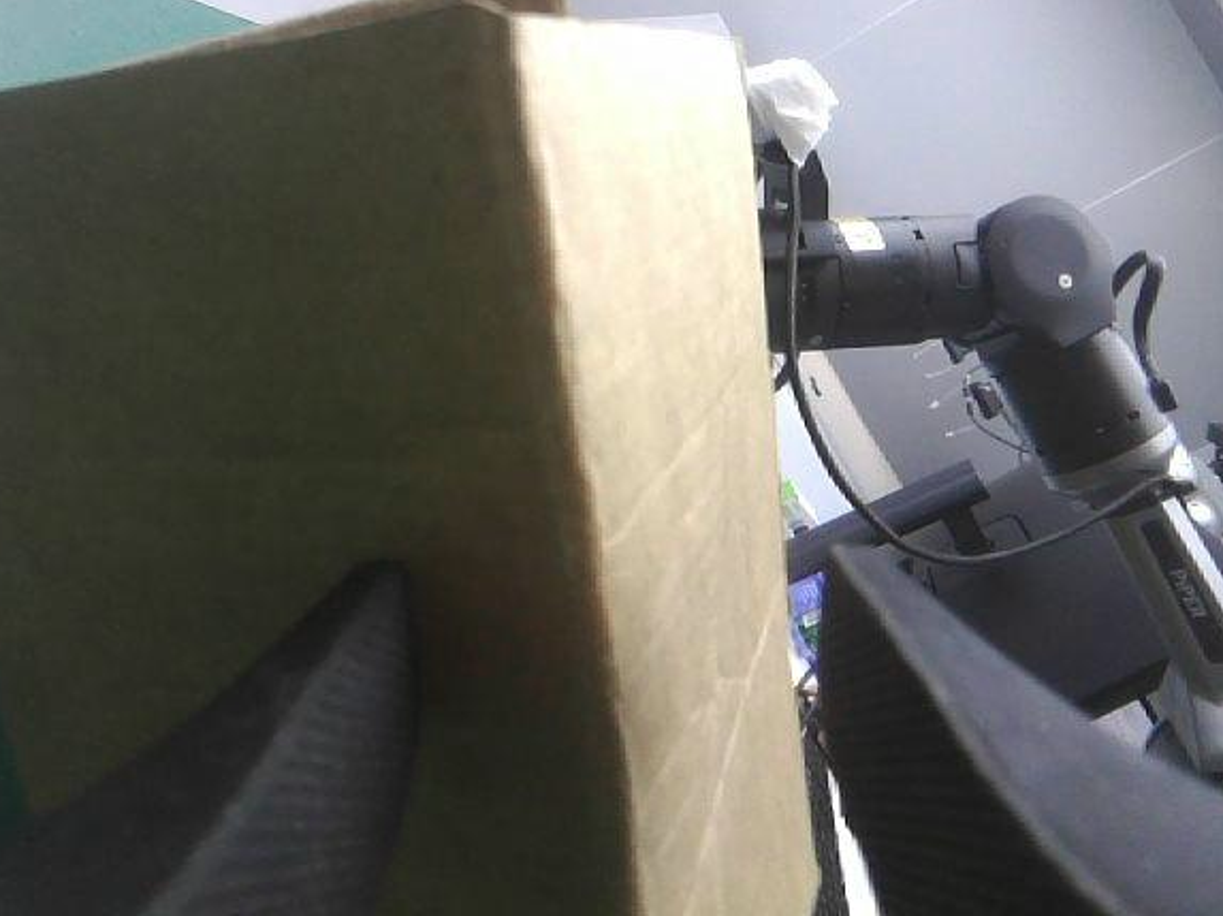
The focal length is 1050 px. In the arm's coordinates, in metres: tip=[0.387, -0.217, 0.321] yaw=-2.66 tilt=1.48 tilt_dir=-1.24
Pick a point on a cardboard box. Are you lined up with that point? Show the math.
Cardboard box: pixel (389, 276)
Going straight down, the gripper lands at: (559, 657)
Gap right in the image: about -0.046 m
Gap up in the image: about 0.012 m
Image right, in the arm's axes = (cos(yaw), sin(yaw)) = (cos(-2.66), sin(-2.66)) = (-0.886, -0.463)
Image up, in the arm's axes = (-sin(yaw), cos(yaw)) = (0.463, -0.886)
Move = gap right * image right + gap up * image up = -0.046 * (-0.886, -0.463) + 0.012 * (0.463, -0.886) = (0.046, 0.011) m
Target = tip + move = (0.387, -0.217) + (0.046, 0.011) = (0.433, -0.206) m
Length of the move = sqrt(0.046^2 + 0.011^2) = 0.047 m
Lined up (within 0.02 m)? 0.047 >= 0.02, so no
